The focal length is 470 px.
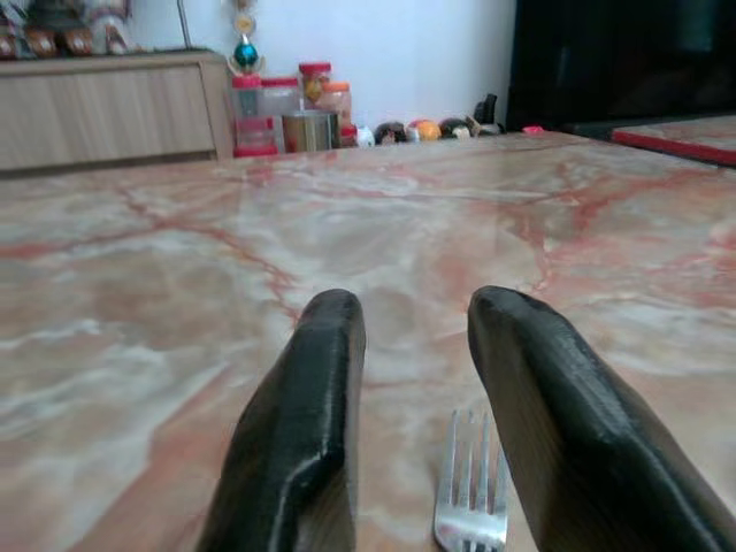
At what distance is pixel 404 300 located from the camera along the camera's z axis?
285mm

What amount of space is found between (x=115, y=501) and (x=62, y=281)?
0.234 m

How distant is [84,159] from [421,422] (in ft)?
2.701

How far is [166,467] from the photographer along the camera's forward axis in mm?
177

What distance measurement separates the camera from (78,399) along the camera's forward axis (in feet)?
0.711

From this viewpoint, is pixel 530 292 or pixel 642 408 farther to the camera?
pixel 530 292

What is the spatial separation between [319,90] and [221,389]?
44.62 inches

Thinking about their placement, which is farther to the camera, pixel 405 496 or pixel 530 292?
pixel 530 292

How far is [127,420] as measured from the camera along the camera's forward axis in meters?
0.203

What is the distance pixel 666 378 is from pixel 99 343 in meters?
0.292

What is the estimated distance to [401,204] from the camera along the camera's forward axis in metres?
0.465

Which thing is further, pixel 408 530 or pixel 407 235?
pixel 407 235

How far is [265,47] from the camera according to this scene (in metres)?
1.277

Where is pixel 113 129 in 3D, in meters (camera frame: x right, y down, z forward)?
(-0.427, -0.236, 0.782)

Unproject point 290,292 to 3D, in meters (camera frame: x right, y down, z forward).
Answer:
(-0.049, 0.016, 0.301)

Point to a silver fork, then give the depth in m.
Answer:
(472,526), 0.147 m

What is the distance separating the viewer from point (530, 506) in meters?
0.074

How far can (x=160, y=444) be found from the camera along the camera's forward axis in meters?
0.188
